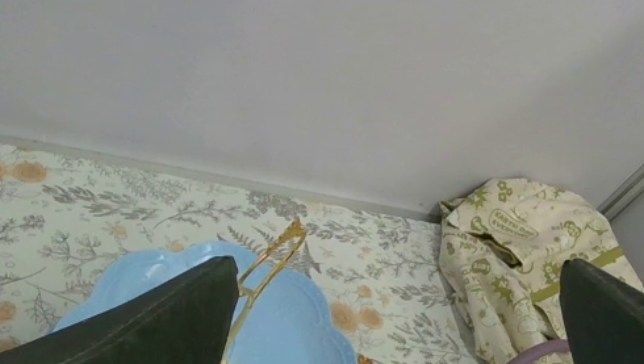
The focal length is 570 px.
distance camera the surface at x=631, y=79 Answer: 75.4 cm.
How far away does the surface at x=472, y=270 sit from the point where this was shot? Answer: 74.0 cm.
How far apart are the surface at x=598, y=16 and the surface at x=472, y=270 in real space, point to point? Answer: 36.4 cm.
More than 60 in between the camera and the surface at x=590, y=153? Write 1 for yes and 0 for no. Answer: 0
